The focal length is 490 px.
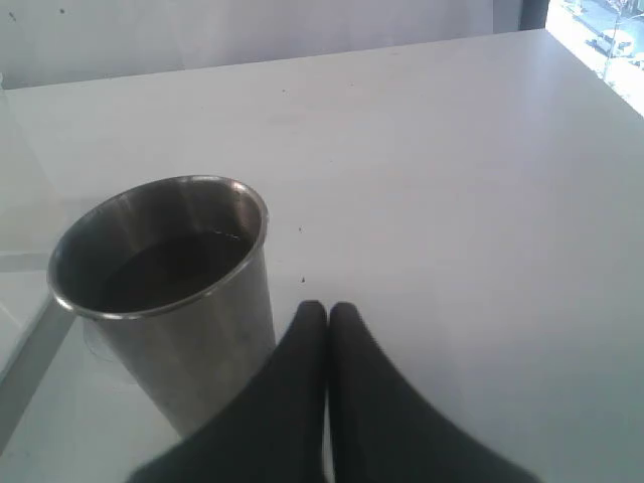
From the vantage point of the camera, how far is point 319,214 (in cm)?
43.2

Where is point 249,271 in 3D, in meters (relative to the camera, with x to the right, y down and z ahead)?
(-0.029, 0.021, 0.199)

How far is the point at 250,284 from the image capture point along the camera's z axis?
0.205 metres

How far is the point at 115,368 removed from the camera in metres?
0.327

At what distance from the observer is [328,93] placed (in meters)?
0.628

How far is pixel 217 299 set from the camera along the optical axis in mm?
188

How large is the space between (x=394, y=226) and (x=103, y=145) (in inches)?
14.36

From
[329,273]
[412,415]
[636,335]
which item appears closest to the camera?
[412,415]

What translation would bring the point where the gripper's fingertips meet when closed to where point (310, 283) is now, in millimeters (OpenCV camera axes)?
(-9, 14, 247)

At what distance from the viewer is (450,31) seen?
2.497 feet

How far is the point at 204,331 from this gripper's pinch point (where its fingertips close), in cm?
8.7

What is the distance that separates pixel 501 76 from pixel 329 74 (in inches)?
8.64

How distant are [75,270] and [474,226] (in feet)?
0.958

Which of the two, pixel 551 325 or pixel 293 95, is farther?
pixel 293 95

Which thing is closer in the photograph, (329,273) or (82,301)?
(82,301)

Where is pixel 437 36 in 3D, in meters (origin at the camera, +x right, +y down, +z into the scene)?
(0.179, -0.280, 0.764)

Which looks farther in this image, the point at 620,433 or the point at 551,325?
the point at 551,325

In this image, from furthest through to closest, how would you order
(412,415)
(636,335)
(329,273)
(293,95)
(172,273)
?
(293,95), (329,273), (636,335), (172,273), (412,415)

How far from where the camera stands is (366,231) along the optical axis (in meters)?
0.408

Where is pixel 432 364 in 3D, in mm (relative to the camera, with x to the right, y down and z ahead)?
(67, 88, 301)

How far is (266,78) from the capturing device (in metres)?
0.684

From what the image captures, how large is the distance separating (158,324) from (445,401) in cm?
17.7

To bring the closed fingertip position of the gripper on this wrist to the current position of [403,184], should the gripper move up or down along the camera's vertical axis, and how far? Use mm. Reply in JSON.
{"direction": "up", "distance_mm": 66}

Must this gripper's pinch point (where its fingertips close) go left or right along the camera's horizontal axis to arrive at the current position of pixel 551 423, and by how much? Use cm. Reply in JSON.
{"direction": "right", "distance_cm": 12.1}

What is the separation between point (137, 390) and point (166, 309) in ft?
0.542

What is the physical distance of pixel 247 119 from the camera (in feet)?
1.941

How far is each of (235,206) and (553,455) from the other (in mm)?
201
